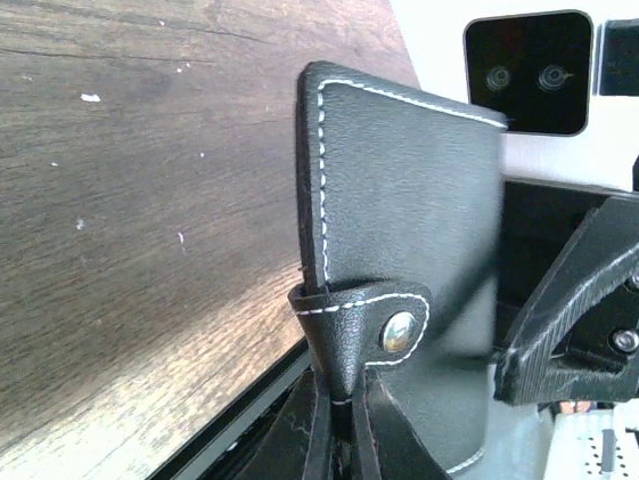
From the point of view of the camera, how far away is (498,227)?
11.4 cm

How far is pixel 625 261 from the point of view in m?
0.116

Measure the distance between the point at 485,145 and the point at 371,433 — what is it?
7.7cm

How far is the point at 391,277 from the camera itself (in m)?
0.093

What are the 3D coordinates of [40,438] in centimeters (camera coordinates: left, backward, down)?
(9.5, -15.6, 6.8)

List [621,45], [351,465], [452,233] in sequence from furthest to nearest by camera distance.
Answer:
1. [621,45]
2. [452,233]
3. [351,465]

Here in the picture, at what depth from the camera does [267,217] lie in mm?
277

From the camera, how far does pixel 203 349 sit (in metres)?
0.217

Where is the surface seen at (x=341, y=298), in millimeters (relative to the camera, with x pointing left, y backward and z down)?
(-4, -81, 10)

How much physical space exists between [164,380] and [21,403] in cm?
5.5

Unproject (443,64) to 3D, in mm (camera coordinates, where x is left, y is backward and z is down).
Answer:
(-173, -609, -244)

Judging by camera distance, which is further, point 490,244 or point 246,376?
point 246,376

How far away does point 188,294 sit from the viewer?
0.218 metres

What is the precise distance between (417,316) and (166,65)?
212mm

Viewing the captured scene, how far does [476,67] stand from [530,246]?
0.228 feet

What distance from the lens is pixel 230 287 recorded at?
24.0 centimetres

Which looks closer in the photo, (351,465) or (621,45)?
(351,465)

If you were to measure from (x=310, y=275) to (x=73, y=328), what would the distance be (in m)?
0.131

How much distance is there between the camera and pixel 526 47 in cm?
14.7

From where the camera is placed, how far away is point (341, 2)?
451mm

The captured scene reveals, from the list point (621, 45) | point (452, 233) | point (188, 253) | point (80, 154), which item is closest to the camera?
point (452, 233)

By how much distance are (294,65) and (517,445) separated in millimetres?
486

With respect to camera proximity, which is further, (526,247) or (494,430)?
(494,430)
